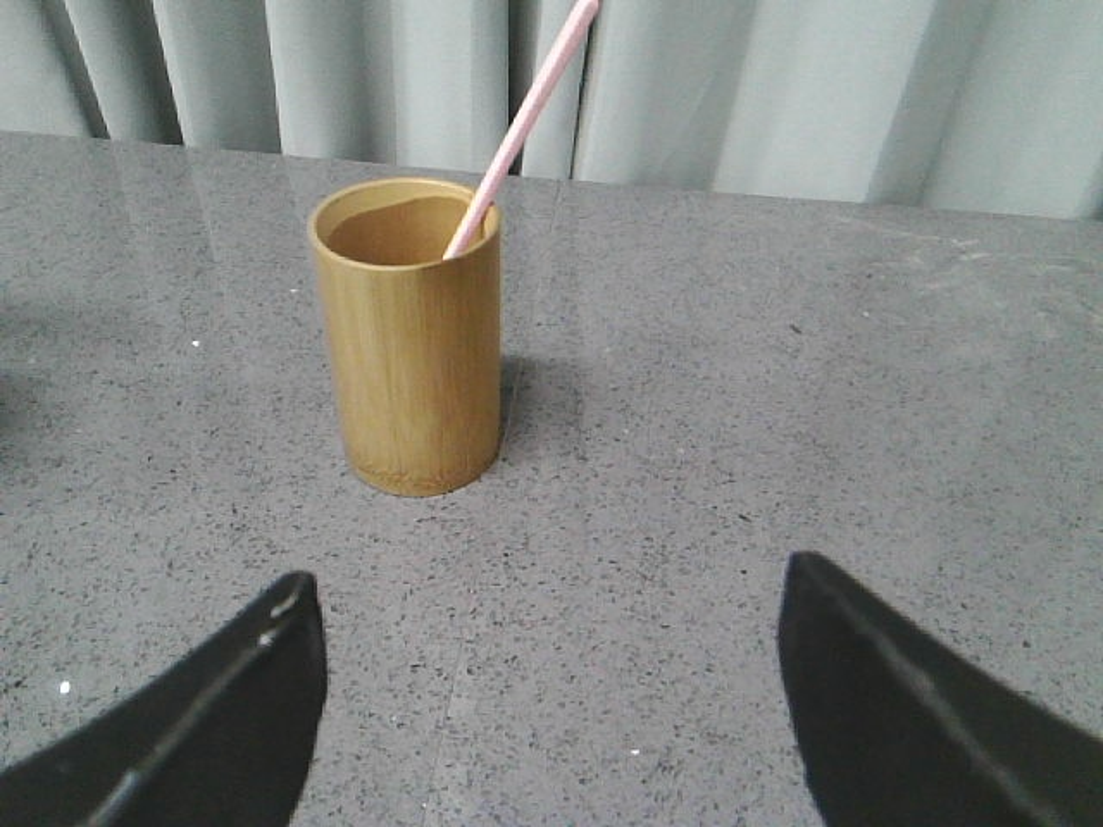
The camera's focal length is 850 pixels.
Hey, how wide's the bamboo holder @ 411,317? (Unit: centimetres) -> 7.4 centimetres
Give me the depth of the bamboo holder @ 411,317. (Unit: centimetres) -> 34.1 centimetres
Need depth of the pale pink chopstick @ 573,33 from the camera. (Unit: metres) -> 0.339 metres
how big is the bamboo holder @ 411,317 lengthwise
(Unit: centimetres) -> 14.6 centimetres
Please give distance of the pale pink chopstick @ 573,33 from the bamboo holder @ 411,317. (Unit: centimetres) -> 13.0 centimetres
